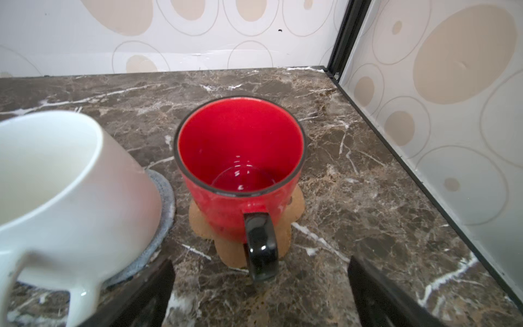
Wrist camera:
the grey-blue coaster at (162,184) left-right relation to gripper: Left
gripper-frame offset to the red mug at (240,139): 1.7 centimeters left, 2.8 centimeters up and 10.0 centimeters forward
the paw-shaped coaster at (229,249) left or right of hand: Left
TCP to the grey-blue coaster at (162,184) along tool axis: 10.3 centimeters
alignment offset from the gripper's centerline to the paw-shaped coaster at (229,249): 2.7 centimeters left and 5.1 centimeters down
